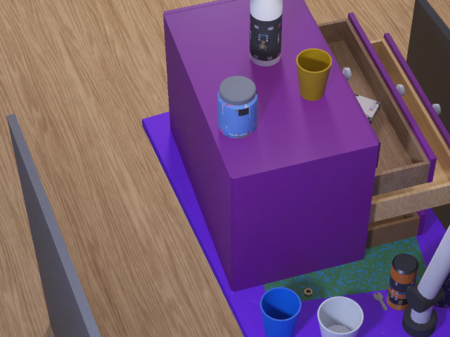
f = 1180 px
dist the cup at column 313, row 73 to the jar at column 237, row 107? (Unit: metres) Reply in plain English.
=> The vector from the cup at column 313, row 73 to the jar at column 237, row 107 has a length of 0.18 meters.
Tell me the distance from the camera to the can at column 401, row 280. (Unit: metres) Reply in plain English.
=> The can at column 401, row 280 is at a depth of 2.37 meters.
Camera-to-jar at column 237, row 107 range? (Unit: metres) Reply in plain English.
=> Looking through the camera, the jar at column 237, row 107 is about 2.22 meters away.
